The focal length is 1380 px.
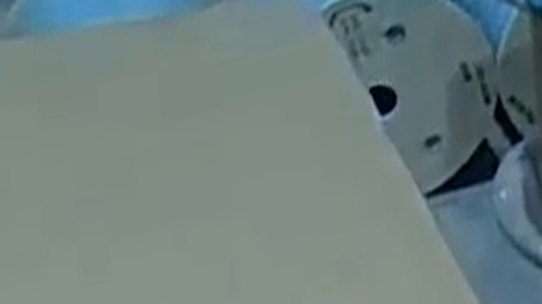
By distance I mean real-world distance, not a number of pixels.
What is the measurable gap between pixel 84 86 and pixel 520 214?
29.11 inches

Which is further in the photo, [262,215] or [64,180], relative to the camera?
[262,215]

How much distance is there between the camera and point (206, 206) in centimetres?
121.6

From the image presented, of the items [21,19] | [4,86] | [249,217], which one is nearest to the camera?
[4,86]

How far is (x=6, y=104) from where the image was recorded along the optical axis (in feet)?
3.140

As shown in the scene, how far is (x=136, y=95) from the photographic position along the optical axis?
3.307ft

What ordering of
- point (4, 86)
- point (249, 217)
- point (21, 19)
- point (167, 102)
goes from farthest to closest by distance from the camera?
point (21, 19)
point (249, 217)
point (167, 102)
point (4, 86)

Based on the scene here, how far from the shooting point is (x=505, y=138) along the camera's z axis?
7.142 ft

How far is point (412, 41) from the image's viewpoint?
1.972 m

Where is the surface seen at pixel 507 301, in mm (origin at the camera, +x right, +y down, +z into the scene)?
(301, 191, 1750)

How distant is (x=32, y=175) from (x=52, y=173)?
15mm

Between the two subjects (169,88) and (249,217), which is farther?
(249,217)

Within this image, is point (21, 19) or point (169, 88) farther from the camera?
point (21, 19)

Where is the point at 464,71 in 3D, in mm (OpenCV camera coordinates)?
(289, -120, 2038)

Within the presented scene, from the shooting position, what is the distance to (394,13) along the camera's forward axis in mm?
1941

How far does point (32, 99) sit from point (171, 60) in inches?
4.53

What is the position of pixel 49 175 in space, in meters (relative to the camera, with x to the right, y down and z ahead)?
(-0.163, 0.017, 1.032)

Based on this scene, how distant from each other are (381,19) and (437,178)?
0.341 m

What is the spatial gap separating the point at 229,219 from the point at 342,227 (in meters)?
0.205

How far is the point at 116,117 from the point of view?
3.316 ft

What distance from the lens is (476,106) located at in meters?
2.139

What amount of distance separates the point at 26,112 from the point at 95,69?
5.5 cm

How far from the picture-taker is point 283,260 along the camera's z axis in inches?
53.49
